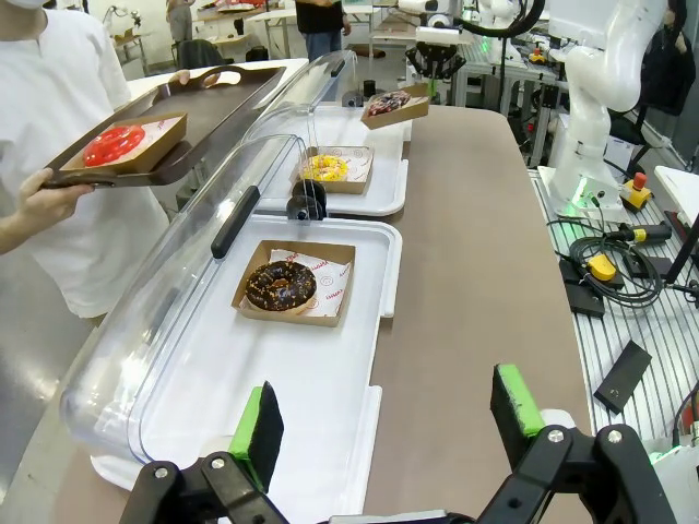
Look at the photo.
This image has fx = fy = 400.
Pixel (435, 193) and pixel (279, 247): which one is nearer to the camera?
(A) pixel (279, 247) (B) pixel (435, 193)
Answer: (A) pixel (279, 247)
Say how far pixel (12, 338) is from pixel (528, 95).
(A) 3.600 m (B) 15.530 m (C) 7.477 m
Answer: (A) 3.600 m
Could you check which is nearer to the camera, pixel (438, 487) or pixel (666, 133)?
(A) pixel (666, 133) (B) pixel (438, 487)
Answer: (B) pixel (438, 487)
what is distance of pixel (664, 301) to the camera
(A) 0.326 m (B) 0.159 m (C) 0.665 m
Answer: (C) 0.665 m
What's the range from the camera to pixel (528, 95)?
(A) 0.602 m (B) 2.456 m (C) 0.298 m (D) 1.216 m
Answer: (B) 2.456 m
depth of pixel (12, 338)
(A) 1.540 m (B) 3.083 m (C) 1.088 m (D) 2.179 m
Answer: (A) 1.540 m
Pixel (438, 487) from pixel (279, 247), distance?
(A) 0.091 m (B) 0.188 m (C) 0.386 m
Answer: (C) 0.386 m
